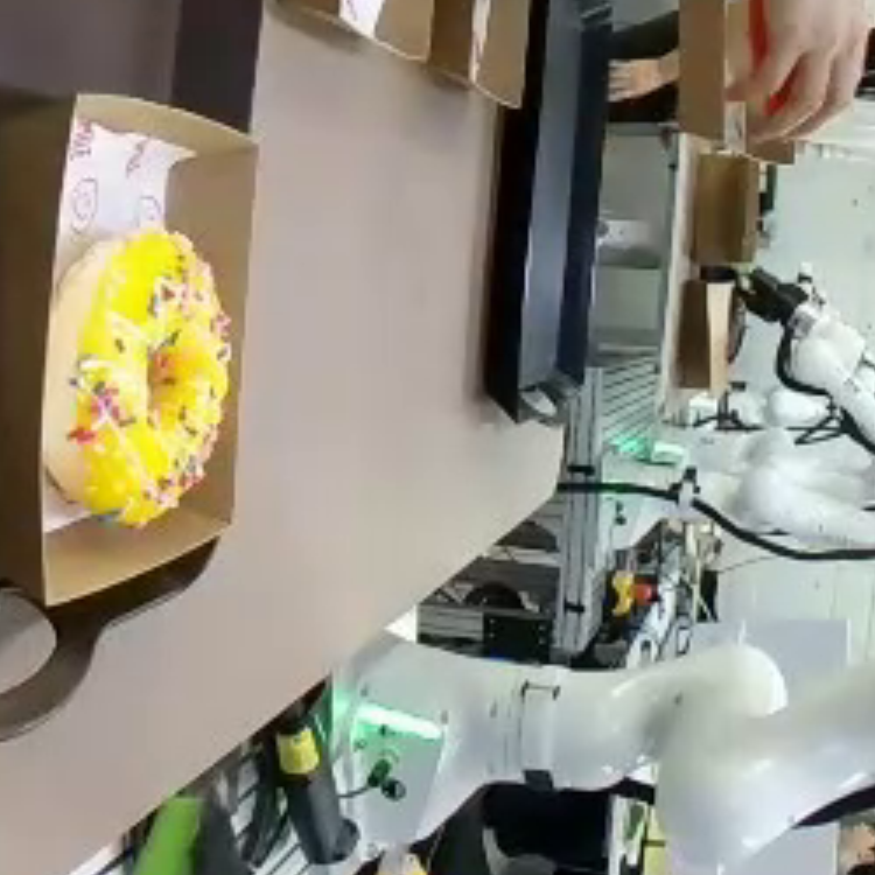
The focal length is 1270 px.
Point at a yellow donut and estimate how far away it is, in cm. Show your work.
Position in the image: (134, 341)
Edge pixels: (125, 523), (150, 234)
Apparent size = √((150 - 125)² + (523 - 234)²) = 290 px
True size ≈ 9.3 cm
Distance from the camera = focal length · true size / apparent size = 1270 · 9.3 / 290 = 40.7 cm
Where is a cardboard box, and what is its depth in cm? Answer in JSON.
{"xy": [5, 428], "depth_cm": 33.5}
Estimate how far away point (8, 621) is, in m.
0.367
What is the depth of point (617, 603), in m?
2.904
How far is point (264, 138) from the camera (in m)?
0.551
